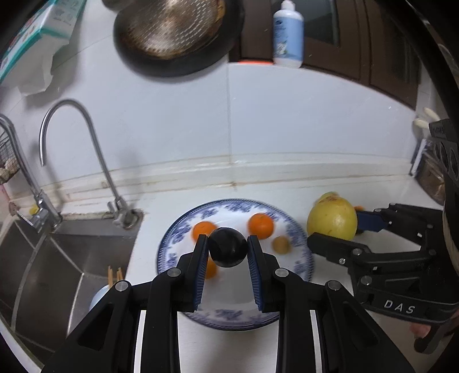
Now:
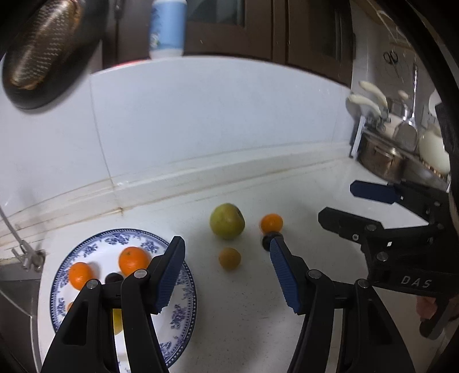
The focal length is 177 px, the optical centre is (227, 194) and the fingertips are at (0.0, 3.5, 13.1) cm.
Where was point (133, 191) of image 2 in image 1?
[249, 170]
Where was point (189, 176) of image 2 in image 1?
[296, 166]
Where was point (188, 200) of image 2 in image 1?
[293, 186]
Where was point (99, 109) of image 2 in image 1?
[233, 95]
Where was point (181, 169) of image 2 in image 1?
[290, 160]
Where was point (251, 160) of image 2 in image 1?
[340, 163]
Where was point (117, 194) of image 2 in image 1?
[233, 170]
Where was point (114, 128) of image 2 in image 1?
[244, 114]
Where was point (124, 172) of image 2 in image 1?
[244, 153]
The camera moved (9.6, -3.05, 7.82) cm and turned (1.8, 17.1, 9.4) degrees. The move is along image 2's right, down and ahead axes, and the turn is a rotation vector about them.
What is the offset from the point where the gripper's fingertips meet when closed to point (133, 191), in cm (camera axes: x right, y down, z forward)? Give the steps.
Match in image 1: (249, 170)
Lens distortion: too large to triangulate
Estimated depth ≈ 28.4 cm
Right of the camera ≈ -16.7 cm
Down from the camera ≈ -0.6 cm
Offset = (right, down, depth) − fingertips = (-16.7, -0.6, 28.4) − (0.0, 3.5, 13.1) = (-16.7, -4.1, 15.3) cm
Between the fingers? no
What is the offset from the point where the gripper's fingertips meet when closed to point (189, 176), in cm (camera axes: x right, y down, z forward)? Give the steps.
Match in image 1: (296, 166)
Lens distortion: too large to triangulate
Estimated depth ≈ 31.7 cm
Right of the camera ≈ -7.0 cm
Down from the camera ≈ -3.4 cm
Offset = (right, down, depth) − fingertips = (-7.0, -3.4, 31.7) − (0.0, 3.5, 13.1) = (-7.0, -6.9, 18.6) cm
Between the fingers? no
